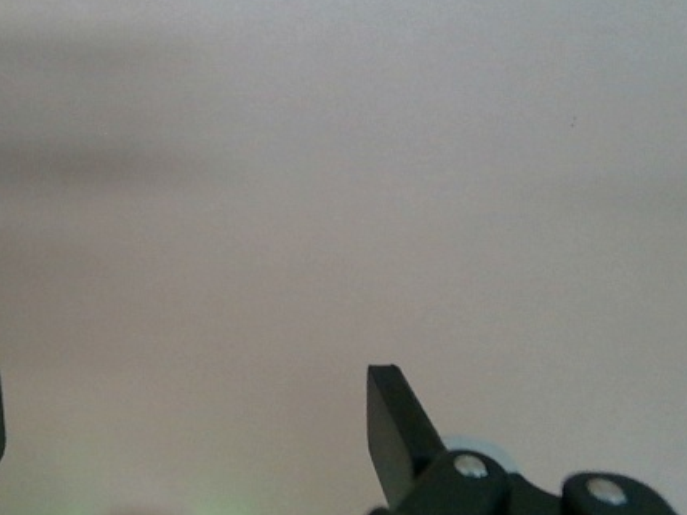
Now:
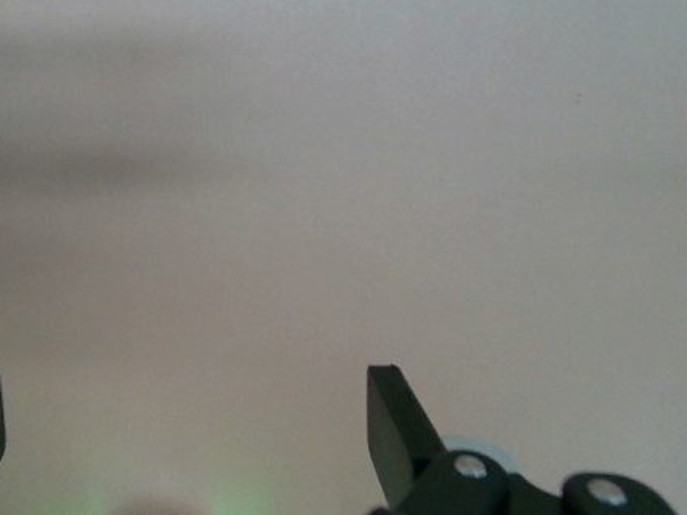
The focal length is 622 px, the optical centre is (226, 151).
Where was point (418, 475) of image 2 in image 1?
on the gripper
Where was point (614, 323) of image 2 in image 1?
[599, 341]
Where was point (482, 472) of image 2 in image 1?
on the gripper
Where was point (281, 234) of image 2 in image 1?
[278, 245]
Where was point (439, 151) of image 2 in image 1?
[437, 167]
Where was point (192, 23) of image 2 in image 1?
[199, 33]
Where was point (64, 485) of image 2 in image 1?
[50, 494]
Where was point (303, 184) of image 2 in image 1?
[302, 197]
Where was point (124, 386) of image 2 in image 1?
[115, 394]
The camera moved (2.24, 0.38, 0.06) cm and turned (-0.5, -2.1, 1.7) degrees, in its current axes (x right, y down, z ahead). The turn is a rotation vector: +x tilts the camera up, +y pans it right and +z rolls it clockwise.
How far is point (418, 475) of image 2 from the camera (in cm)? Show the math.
In image 1: it moves with the camera, so can't triangulate
Depth by eye ≈ 11.2 cm
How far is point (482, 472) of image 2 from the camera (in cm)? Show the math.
In image 1: it moves with the camera, so can't triangulate
Depth by eye ≈ 10.1 cm
